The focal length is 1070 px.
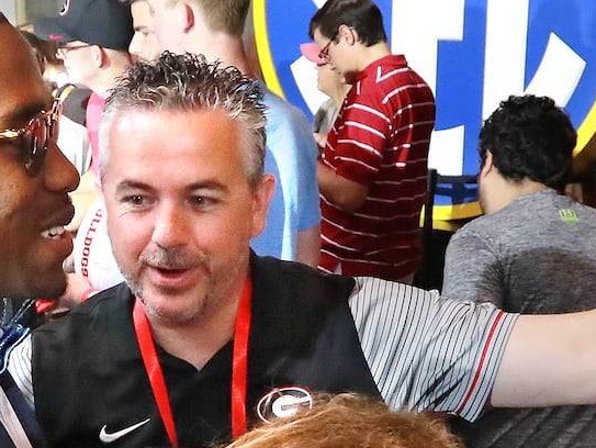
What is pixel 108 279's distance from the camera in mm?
2087

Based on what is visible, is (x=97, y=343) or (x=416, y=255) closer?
(x=97, y=343)

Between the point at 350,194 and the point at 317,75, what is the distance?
42 centimetres

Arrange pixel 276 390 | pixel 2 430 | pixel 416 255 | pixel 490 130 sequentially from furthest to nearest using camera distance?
pixel 416 255
pixel 490 130
pixel 276 390
pixel 2 430

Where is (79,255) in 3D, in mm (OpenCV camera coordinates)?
(-429, 66, 2183)

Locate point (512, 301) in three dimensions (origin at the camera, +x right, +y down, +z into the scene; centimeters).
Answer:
(48, 17, 238)

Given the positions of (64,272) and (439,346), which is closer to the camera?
(64,272)

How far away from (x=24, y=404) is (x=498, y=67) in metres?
1.72

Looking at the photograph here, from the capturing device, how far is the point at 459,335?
4.96ft

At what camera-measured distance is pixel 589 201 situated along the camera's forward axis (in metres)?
4.34

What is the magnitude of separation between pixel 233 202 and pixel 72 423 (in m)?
0.37

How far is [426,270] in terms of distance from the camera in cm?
362

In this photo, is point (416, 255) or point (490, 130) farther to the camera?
point (416, 255)

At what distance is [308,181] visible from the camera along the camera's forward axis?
8.70 ft

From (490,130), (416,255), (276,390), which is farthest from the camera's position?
(416,255)

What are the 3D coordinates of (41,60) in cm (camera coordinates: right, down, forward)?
(-31, -19, 136)

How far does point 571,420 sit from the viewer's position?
2292 mm

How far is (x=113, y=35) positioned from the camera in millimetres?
3548

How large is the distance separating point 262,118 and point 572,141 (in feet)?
3.66

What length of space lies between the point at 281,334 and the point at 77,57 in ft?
7.22

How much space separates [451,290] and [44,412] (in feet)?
3.69

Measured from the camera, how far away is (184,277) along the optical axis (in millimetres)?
1456

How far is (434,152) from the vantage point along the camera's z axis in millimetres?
3153
